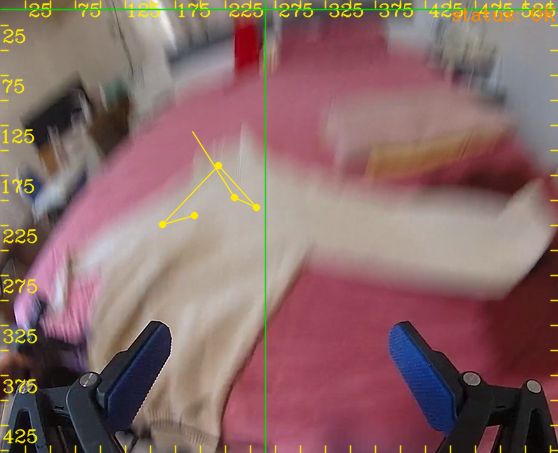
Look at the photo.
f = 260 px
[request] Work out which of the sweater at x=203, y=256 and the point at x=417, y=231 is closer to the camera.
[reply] the point at x=417, y=231
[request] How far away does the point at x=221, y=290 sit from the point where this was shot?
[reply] 0.439 m
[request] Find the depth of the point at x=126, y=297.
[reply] 0.489 m
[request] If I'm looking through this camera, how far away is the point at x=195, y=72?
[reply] 1.923 m
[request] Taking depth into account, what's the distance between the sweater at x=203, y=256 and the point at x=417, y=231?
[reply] 0.407 m
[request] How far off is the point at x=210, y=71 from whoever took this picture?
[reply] 1.905 m
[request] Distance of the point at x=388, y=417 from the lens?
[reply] 0.234 m
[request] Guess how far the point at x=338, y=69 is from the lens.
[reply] 1.286 m
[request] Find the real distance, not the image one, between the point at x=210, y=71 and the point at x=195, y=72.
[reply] 0.142 m
